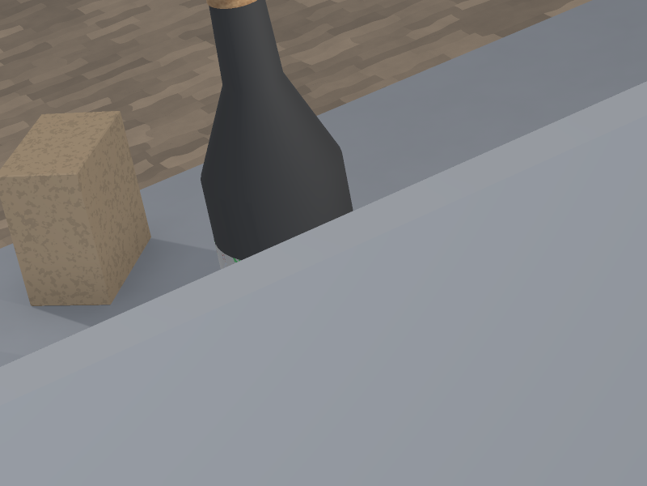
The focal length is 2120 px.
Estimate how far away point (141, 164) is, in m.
3.390
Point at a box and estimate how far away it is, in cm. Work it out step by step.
Location: (74, 208)
Edge pixels: (50, 114), (97, 305)
Span in the image = sqrt((97 - 50)^2 + (305 - 114)^2) = 197 px
True span ≈ 13.4 cm
Depth = focal length * true span / span in the image = 2120 * 13.4 / 197 = 144.2 cm
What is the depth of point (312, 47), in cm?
366.4
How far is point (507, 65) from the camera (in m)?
1.604
